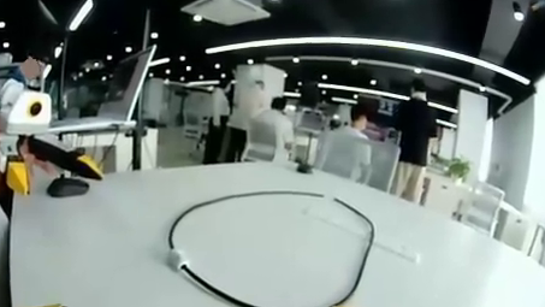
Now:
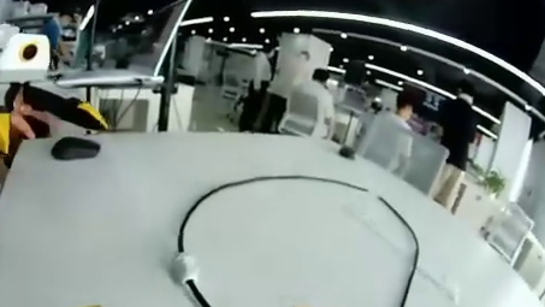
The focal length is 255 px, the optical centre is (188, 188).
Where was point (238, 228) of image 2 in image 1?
[215, 232]
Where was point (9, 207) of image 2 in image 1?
[20, 235]
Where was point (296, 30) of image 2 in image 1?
[250, 61]
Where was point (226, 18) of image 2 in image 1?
[182, 58]
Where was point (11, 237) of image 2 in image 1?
[31, 254]
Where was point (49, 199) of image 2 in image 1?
[56, 225]
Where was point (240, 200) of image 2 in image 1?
[213, 213]
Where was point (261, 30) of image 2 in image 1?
[216, 66]
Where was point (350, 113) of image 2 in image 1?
[309, 135]
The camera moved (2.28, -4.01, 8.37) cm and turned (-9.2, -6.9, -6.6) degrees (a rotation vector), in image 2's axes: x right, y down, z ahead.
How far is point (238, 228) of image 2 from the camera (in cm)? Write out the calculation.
Match in image 1: (215, 232)
Lens distortion: small
Corrected for the turn = (215, 232) rotated by (9.2, 6.9, 6.6) degrees = (243, 196)
Shift in y = 196 - 228 = -32 px
Pixels from centre = 196 - 188 = 8 px
Depth = (focal length · move down - pixels from centre · move ahead) / shift = (255 · (-4.01) - 8 · 8.37) / (-32) = (-1022.55 - 66.96) / (-32) = -1089.51 / (-32) = 34.0 cm
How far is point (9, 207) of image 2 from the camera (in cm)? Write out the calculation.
Match in image 1: (20, 235)
Lens distortion: too large to triangulate
Depth by eye ≈ 28.4 cm
